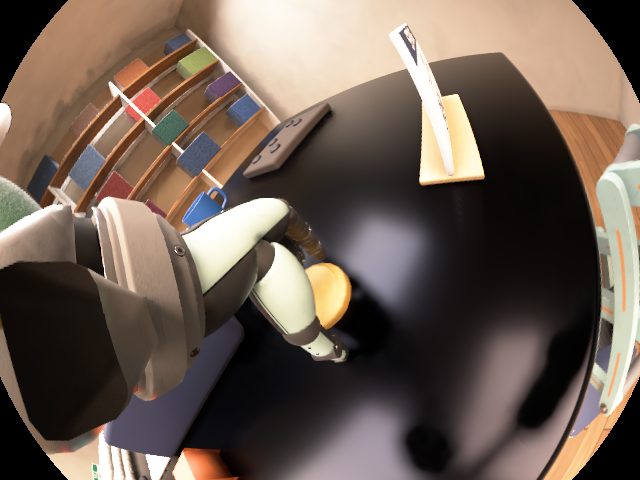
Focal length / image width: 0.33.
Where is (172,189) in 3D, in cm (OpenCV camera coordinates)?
(-166.1, -56.9, 191.0)

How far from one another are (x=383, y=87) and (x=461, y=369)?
0.63 m

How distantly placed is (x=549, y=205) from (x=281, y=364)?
0.28 metres

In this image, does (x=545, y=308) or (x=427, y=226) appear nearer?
(x=545, y=308)

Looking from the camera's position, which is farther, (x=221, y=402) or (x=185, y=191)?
(x=185, y=191)

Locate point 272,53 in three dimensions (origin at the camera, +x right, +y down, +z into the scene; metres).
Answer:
(-0.533, -2.092, 1.652)

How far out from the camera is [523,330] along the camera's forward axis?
7.8cm

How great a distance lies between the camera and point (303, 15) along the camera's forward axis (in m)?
1.13

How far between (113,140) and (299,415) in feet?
9.15

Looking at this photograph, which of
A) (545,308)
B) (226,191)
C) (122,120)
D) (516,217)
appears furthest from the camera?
(122,120)

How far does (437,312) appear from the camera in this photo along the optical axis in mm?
126

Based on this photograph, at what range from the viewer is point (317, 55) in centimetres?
153.2

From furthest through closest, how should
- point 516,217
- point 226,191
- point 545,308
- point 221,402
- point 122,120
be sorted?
point 122,120, point 226,191, point 221,402, point 516,217, point 545,308

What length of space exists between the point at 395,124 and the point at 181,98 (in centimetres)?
269.2

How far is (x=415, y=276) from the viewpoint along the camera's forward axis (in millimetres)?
152

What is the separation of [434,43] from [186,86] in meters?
2.48

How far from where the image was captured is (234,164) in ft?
7.84

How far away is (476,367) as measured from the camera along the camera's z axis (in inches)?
3.44

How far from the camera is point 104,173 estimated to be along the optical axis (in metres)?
1.20

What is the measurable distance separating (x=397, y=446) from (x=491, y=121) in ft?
1.15

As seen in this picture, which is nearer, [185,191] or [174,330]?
[174,330]

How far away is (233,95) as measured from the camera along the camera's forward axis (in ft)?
6.99

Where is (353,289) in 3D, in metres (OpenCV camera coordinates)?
(0.030, 0.044, 0.181)
